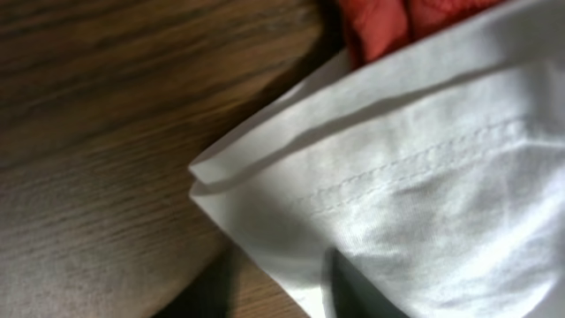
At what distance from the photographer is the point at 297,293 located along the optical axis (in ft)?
0.34

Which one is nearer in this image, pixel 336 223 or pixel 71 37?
pixel 71 37

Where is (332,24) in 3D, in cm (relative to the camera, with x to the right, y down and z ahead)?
(1.4, -3.6, 7.6)

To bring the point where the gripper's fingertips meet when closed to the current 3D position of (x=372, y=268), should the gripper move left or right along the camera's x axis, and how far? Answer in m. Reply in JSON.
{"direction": "right", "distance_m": 0.034}

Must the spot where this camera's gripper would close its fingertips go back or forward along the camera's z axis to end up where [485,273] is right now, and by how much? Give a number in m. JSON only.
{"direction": "forward", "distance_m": 0.018}

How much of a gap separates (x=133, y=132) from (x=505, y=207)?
125 millimetres

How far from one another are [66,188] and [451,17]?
0.12m

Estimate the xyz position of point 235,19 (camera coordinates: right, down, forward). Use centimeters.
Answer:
(-1.1, -3.5, 7.2)

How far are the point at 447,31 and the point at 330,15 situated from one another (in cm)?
3.3

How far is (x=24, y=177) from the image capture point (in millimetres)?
77

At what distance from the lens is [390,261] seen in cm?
10.3

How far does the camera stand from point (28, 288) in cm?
8.9

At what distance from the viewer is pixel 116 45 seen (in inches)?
2.75

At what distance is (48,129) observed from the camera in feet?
0.24

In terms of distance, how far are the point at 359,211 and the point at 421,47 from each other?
0.05 meters

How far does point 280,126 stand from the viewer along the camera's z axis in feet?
0.27

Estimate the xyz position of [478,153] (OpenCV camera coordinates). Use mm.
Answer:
(64, -2, 92)

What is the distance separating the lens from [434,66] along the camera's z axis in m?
0.08

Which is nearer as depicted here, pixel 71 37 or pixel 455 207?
pixel 71 37

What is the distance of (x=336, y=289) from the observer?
0.08 metres

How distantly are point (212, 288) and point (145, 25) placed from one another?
0.07 meters

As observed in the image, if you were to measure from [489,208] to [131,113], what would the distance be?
0.394 ft

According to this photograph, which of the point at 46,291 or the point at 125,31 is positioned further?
the point at 46,291

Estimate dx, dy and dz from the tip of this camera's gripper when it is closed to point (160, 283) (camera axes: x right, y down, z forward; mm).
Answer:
(-40, 7, 2)

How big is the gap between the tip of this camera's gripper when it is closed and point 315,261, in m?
0.01
